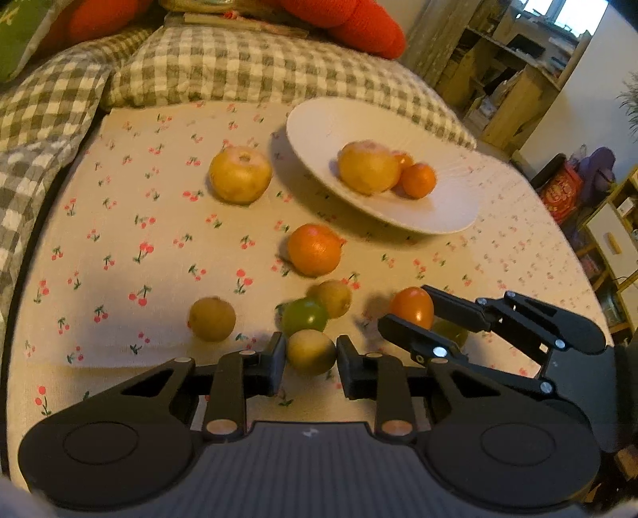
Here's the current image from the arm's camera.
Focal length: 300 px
> How distant is the cherry-print cloth @ <119, 247> from the small yellow-green fruit @ <310, 352>?
Roughly 16.0 cm.
> How far off is the spot at pixel <461, 73> from the spot at pixel <430, 138>?
Roughly 226.1 cm.
> Distance from camera: which is greater, the cherry-print cloth @ <119, 247> or the small yellow-green fruit @ <310, 352>?
The cherry-print cloth.
> Compute the depth difference, the spot at pixel <430, 138> minus the spot at pixel <276, 344>.
Roughly 20.0 cm.
